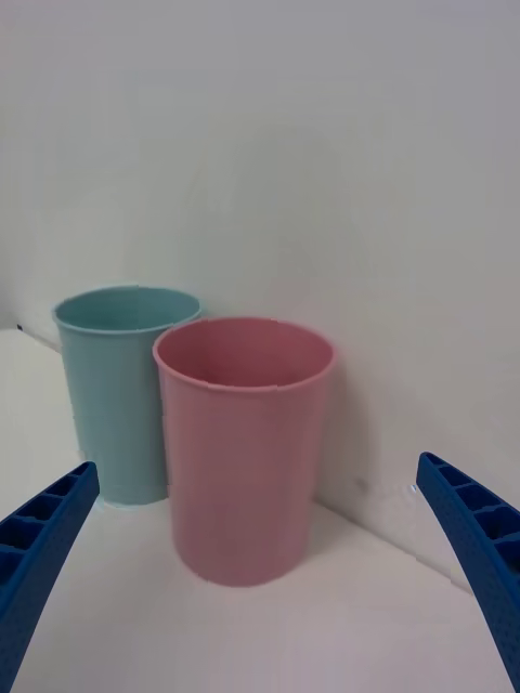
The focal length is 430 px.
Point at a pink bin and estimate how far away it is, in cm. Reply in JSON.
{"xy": [244, 422], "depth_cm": 33.3}
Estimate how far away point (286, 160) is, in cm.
41.4
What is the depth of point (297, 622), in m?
0.381
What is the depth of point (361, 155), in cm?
36.7
